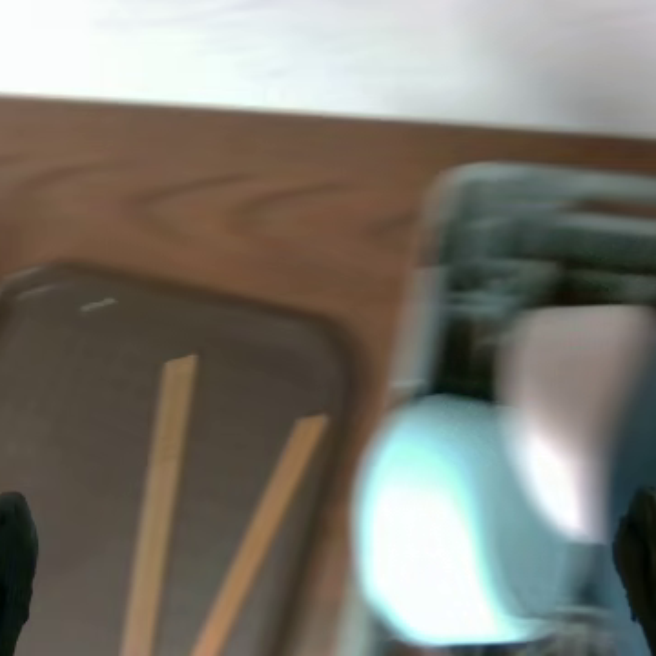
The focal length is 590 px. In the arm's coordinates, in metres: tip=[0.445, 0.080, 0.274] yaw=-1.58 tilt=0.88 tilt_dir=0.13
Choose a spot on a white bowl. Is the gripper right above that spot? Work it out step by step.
White bowl: at (569, 429)
Going straight down, the gripper lands at: (385, 579)
Gap right in the picture ~ 0.081 m
Gap up in the picture ~ 0.060 m
Picture right, in the arm's axes = (cos(yaw), sin(yaw)) = (cos(-1.58), sin(-1.58)) = (-0.009, -1.000)
Picture up, in the arm's axes = (-sin(yaw), cos(yaw)) = (1.000, -0.009)
Move = gap right * picture right + gap up * picture up = 0.081 * (-0.009, -1.000) + 0.060 * (1.000, -0.009) = (0.059, -0.082) m
Goal = tip + move = (0.445, 0.080) + (0.059, -0.082) = (0.504, -0.002) m
Distance to move = sqrt(0.059**2 + (-0.082)**2) = 0.101 m
Lined up (within 0.02 m)? 0.101 >= 0.02, so no
